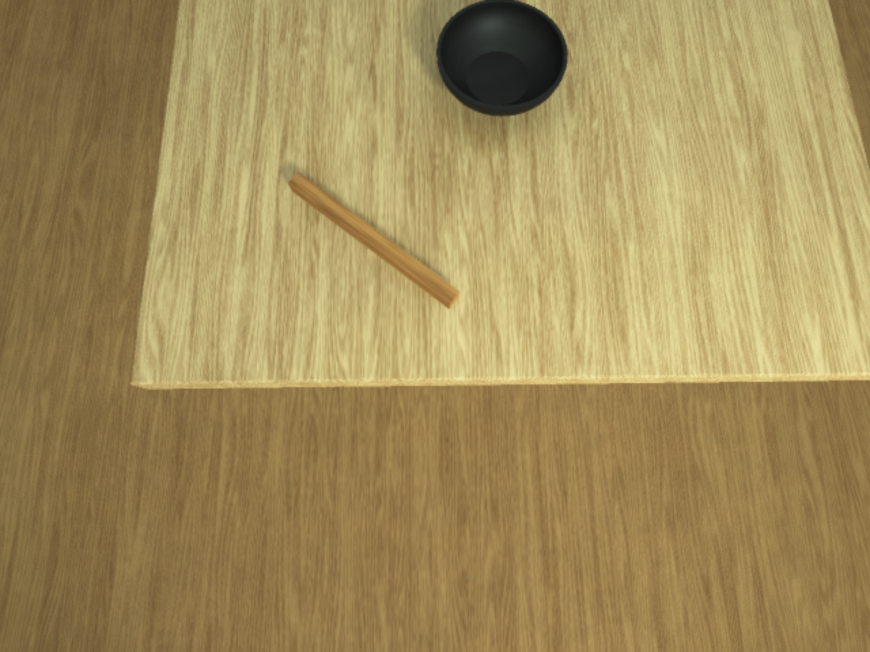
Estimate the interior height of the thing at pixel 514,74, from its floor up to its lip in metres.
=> 0.030 metres
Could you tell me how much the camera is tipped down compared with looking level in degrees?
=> 75°
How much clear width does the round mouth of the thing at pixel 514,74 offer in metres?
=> 0.102 metres
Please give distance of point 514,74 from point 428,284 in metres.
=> 0.213 metres
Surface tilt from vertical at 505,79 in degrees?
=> 90°
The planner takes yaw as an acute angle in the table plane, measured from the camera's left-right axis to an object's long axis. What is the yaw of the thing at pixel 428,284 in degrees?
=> 38°
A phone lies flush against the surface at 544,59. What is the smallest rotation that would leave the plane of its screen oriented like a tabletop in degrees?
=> 43°
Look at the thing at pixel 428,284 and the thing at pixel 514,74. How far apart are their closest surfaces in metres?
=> 0.127 metres
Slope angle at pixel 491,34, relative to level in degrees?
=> 39°
